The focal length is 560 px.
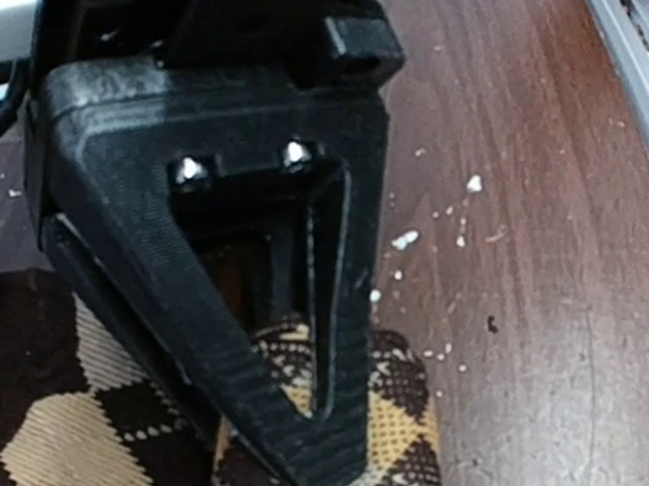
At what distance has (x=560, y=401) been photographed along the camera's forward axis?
132 millimetres

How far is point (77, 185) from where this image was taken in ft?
0.267

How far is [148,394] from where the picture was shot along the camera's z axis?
0.443 ft

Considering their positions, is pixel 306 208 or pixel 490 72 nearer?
pixel 306 208

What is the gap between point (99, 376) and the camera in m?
0.138

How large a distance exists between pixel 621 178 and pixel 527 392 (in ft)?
0.291

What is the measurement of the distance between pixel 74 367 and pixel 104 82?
0.088 meters

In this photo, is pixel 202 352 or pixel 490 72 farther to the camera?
pixel 490 72

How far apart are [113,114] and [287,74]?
0.113ft

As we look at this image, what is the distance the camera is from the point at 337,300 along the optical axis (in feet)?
0.334

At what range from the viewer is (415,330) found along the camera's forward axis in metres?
0.150

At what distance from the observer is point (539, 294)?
152 mm

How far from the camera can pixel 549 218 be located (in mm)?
168

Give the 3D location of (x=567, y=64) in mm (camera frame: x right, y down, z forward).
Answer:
(102, -78, 217)

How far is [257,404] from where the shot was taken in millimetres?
91

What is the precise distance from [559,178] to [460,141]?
3.7 cm

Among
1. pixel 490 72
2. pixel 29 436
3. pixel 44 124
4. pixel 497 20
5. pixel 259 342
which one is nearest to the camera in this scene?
pixel 44 124

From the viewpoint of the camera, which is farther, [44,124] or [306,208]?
[306,208]

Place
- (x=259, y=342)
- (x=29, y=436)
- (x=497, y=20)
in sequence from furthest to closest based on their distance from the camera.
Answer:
(x=497, y=20), (x=29, y=436), (x=259, y=342)

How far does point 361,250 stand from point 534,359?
0.218 ft

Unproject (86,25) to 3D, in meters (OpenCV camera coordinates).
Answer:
(-0.037, -0.035, 0.080)

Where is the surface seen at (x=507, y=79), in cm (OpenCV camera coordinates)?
(7.3, -6.7, 21.3)

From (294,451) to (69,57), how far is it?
78 millimetres
